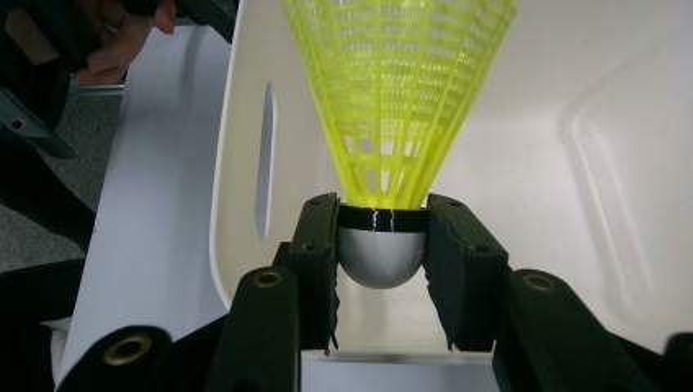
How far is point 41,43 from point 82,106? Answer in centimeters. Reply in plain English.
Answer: Measured in 3D, the distance from point 41,43 to point 82,106 is 113.4 centimeters.
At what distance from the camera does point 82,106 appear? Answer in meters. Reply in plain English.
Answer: Point 82,106 is at a depth of 1.120 meters.
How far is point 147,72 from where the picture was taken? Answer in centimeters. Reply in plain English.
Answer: The range from the camera to point 147,72 is 32.2 centimeters.
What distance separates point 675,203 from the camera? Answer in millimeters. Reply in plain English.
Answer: The distance from the camera to point 675,203 is 222 millimeters.
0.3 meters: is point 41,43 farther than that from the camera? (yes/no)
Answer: No
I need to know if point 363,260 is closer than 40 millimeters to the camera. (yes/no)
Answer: No
